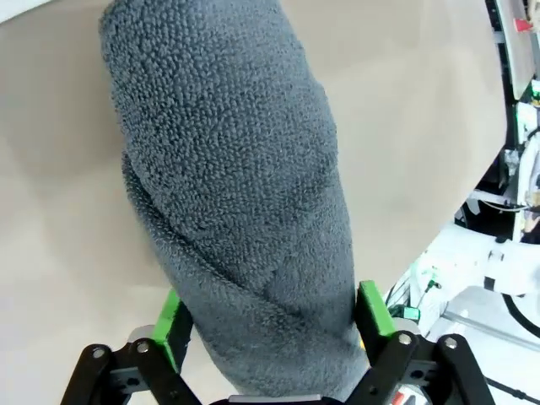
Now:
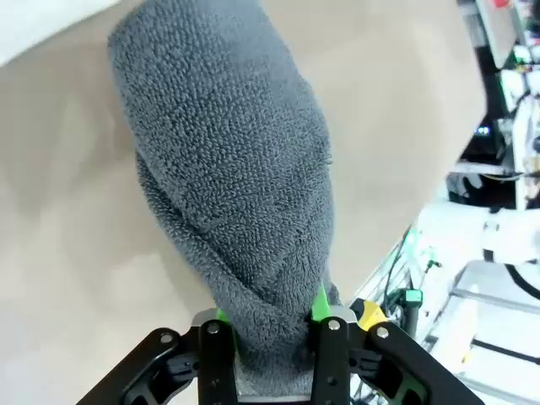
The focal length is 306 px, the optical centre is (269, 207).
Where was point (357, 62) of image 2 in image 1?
[407, 76]
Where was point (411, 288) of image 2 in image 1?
[408, 306]
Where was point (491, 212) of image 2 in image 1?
[497, 241]
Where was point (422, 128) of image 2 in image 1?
[452, 151]
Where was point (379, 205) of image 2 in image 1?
[406, 221]
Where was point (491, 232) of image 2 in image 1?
[495, 261]
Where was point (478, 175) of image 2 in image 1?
[478, 202]
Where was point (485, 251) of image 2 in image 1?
[486, 279]
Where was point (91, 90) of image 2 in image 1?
hidden
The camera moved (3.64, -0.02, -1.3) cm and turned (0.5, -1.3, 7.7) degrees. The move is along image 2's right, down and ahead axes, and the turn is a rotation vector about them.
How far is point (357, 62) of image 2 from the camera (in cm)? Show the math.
Match in image 1: (407, 76)
Lens distortion: too large to triangulate
Estimated depth ≈ 27.5 cm
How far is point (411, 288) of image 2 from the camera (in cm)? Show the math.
Match in image 1: (408, 306)
Lens distortion: too large to triangulate
Estimated depth ≈ 62.2 cm
